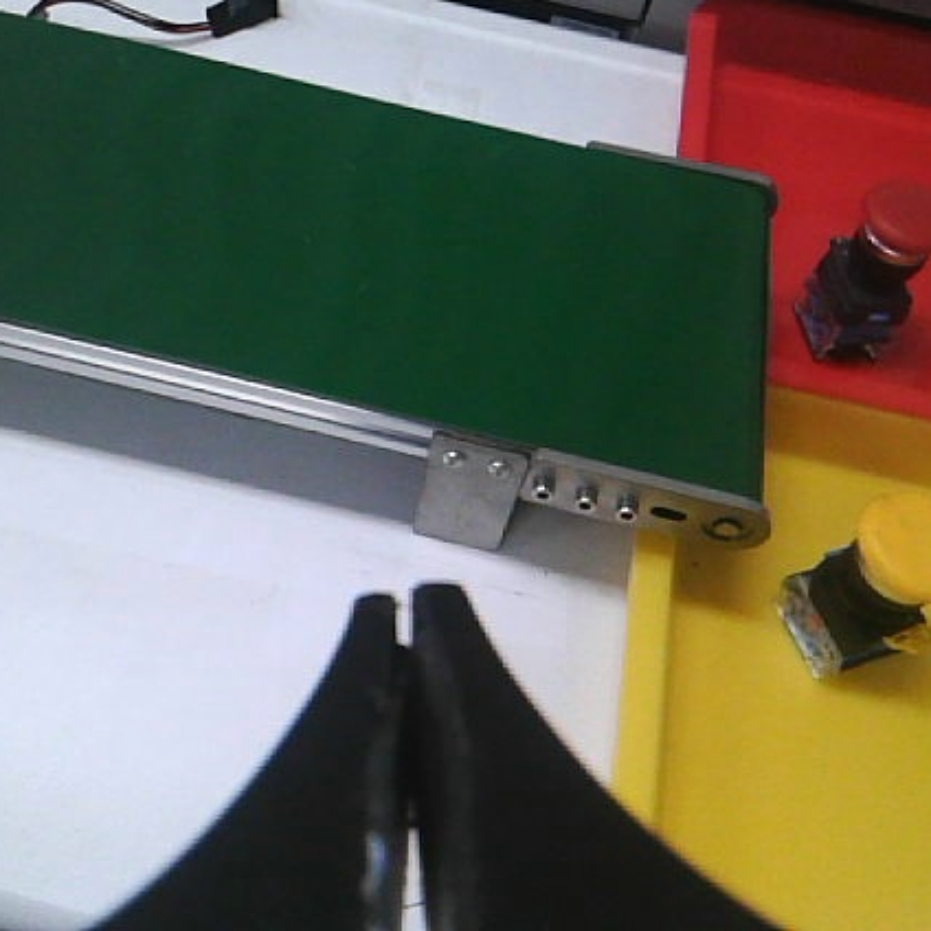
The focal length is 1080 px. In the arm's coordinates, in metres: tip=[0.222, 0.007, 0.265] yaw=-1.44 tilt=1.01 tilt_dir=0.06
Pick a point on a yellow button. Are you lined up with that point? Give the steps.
Yellow button: pixel (918, 552)
Spot straight below the gripper: below the image
Offset right in the image: about 0.173 m
Offset up in the image: about 0.115 m
Image right, in the arm's axes = (cos(yaw), sin(yaw)) = (cos(-1.44), sin(-1.44)) = (0.130, -0.991)
Image up, in the arm's axes = (-sin(yaw), cos(yaw)) = (0.991, 0.130)
Move = offset right * image right + offset up * image up = 0.173 * (0.130, -0.991) + 0.115 * (0.991, 0.130) = (0.136, -0.156) m
New position = tip + move = (0.222, 0.007) + (0.136, -0.156) = (0.358, -0.149) m
Distance to move = sqrt(0.136^2 + (-0.156)^2) = 0.207 m
Lined up (within 0.02 m)? 0.207 >= 0.02, so no
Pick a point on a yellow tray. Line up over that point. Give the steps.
Yellow tray: pixel (864, 798)
Spot straight below the gripper: below the image
Offset right in the image: about 0.173 m
Offset up in the image: about 0.064 m
Image right, in the arm's axes = (cos(yaw), sin(yaw)) = (cos(-1.44), sin(-1.44)) = (0.130, -0.991)
Image up, in the arm's axes = (-sin(yaw), cos(yaw)) = (0.991, 0.130)
Move = offset right * image right + offset up * image up = 0.173 * (0.130, -0.991) + 0.064 * (0.991, 0.130) = (0.086, -0.163) m
New position = tip + move = (0.222, 0.007) + (0.086, -0.163) = (0.308, -0.156) m
Distance to move = sqrt(0.086^2 + (-0.163)^2) = 0.184 m
Lined up already (within 0.02 m)? 0.184 >= 0.02, so no
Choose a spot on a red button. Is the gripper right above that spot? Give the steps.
Red button: pixel (914, 218)
Spot straight below the gripper: below the image
Offset right in the image: about 0.211 m
Offset up in the image: about 0.258 m
Image right, in the arm's axes = (cos(yaw), sin(yaw)) = (cos(-1.44), sin(-1.44)) = (0.130, -0.991)
Image up, in the arm's axes = (-sin(yaw), cos(yaw)) = (0.991, 0.130)
Move = offset right * image right + offset up * image up = 0.211 * (0.130, -0.991) + 0.258 * (0.991, 0.130) = (0.283, -0.176) m
New position = tip + move = (0.222, 0.007) + (0.283, -0.176) = (0.505, -0.169) m
Distance to move = sqrt(0.283^2 + (-0.176)^2) = 0.333 m
Lined up (within 0.02 m)? 0.333 >= 0.02, so no
